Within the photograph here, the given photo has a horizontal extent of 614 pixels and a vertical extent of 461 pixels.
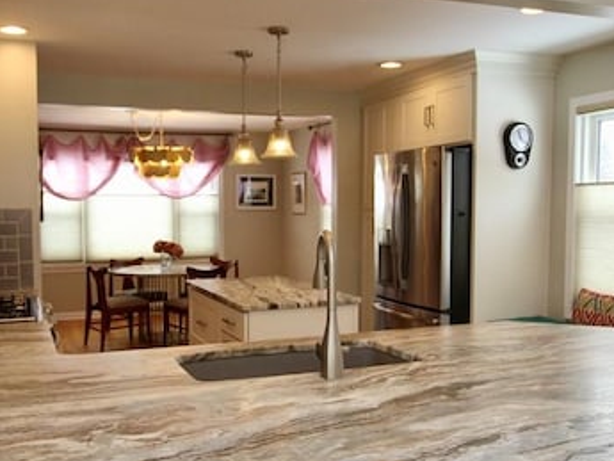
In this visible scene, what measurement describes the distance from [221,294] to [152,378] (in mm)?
2226

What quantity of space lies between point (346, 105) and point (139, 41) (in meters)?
2.16

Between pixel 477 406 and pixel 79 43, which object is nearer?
pixel 477 406

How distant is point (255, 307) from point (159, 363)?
1630mm

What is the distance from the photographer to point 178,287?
752 cm

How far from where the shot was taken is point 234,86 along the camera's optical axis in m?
5.51

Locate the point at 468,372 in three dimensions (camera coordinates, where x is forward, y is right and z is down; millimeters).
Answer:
(2018, 453, 400)

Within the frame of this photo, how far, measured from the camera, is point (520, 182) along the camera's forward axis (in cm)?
474

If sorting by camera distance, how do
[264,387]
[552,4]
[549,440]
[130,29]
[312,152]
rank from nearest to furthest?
[549,440] → [264,387] → [552,4] → [130,29] → [312,152]

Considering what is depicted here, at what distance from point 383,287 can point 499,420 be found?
3.61m

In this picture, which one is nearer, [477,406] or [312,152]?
[477,406]

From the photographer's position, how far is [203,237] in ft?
30.3

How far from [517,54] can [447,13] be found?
115 cm

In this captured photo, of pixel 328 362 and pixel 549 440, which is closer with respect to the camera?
pixel 549 440

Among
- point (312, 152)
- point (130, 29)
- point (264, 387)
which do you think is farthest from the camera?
point (312, 152)

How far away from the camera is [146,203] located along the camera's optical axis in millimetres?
8934

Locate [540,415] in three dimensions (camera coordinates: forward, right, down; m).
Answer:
(1.63, 0.53, 0.42)

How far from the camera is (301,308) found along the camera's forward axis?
3838 millimetres

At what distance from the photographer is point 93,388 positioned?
177cm

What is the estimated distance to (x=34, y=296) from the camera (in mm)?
3703

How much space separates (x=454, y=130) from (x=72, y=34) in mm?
2452

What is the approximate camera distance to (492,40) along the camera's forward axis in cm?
427

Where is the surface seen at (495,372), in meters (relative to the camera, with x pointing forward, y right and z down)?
(2.02, 0.53, 0.40)
